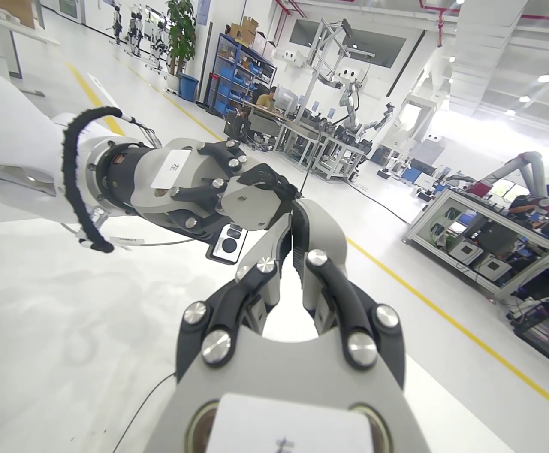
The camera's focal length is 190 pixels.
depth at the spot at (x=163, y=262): 1 ft
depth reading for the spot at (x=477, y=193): 8 ft
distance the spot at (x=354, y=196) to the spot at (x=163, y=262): 13 ft
